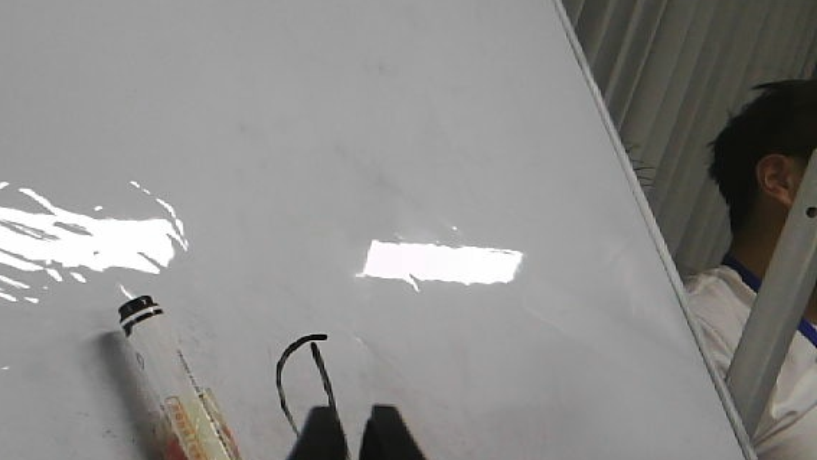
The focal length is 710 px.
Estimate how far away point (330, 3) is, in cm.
47.8
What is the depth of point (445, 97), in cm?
53.2
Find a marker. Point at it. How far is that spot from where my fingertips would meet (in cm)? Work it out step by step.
Where the fingertips would meet: pixel (354, 457), depth ≈ 11.6 cm
Marker: pixel (190, 410), depth ≈ 25.7 cm
Forward = object depth - fingertip depth = 25.7 - 11.6 = 14.1 cm
Right of the fingertips ≈ -6.0 cm
Down from the fingertips ≈ 2.3 cm
Distance = √(forward² + right² + down²) = √(14.1² + (-6.0)² + 2.3²) = 15.5 cm
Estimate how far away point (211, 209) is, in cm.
33.6
